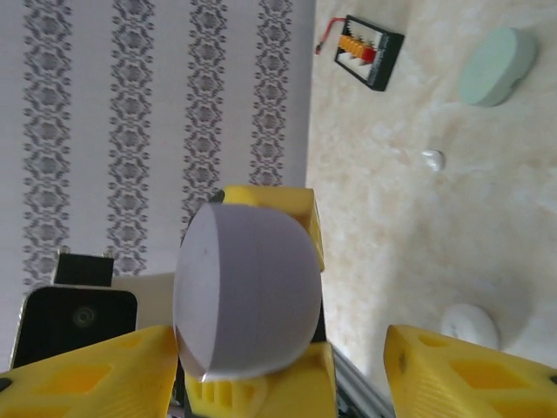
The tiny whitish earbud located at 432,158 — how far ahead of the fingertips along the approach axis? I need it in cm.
Measured along the approach axis, the fingertips are short of the tiny whitish earbud located at 432,158 by 26.0 cm.
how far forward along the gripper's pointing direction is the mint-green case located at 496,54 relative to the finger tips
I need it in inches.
The forward distance from the fingertips along the gripper's axis to the mint-green case located at 496,54 is 8.3 in.
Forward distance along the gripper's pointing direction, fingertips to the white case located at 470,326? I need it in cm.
For the fingertips to be even with the white case located at 470,326, the arm must advance 14.0 cm.
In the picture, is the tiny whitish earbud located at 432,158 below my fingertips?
Nope.
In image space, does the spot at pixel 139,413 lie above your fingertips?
Nope.
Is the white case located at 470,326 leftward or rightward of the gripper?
To center on the white case located at 470,326, the arm must translate right.
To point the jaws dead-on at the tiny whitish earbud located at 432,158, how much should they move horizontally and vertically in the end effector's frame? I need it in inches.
In the gripper frame, pointing the fingers straight at the tiny whitish earbud located at 432,158 calls for a shift of 6.1 in right and 1.1 in down.
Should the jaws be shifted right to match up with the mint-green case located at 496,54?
yep
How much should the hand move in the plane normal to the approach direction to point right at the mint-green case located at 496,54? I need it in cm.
To center the mint-green case located at 496,54 on the tool axis, the gripper moves 16.4 cm right and 6.9 cm up.
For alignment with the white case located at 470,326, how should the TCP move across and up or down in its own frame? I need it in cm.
Aligning the claw with the white case located at 470,326 in the tool frame takes 15.7 cm right and 13.3 cm down.
